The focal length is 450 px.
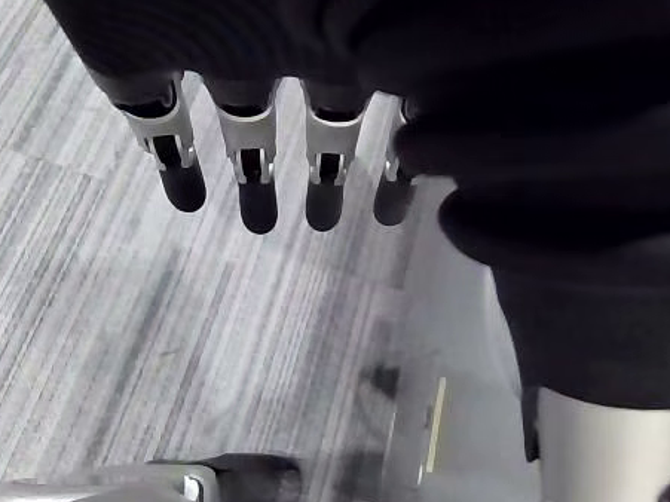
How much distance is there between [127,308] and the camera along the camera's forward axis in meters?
0.547

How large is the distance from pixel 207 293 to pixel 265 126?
0.465 m

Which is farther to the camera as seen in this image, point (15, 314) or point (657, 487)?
point (15, 314)

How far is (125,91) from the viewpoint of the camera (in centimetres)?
9.7

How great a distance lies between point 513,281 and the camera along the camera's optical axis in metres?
0.080

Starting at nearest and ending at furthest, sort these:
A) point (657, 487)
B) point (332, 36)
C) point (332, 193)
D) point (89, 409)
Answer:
point (332, 36) < point (657, 487) < point (332, 193) < point (89, 409)

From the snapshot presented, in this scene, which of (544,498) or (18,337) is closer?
(544,498)

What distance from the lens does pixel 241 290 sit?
585mm

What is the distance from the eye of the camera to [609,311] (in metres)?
0.073

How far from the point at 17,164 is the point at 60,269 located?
14.7cm

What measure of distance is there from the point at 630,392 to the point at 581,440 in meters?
0.022

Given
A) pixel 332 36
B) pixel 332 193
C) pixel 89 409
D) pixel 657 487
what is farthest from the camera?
pixel 89 409

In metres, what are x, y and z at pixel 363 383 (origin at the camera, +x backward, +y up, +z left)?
(-0.583, -0.178, -0.037)

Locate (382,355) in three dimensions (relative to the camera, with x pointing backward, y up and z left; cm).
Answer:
(-60.1, -14.4, -6.5)

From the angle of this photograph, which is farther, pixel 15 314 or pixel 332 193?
pixel 15 314

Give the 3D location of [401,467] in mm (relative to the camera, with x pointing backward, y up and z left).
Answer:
(-502, -252, -78)

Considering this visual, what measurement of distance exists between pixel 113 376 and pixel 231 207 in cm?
25.5

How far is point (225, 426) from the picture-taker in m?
0.528

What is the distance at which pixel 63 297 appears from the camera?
53.5 centimetres

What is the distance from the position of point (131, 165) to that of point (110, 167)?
25 millimetres

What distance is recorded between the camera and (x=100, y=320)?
0.536 meters

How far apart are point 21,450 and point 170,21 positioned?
57.1 cm

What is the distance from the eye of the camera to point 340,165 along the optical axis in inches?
6.17
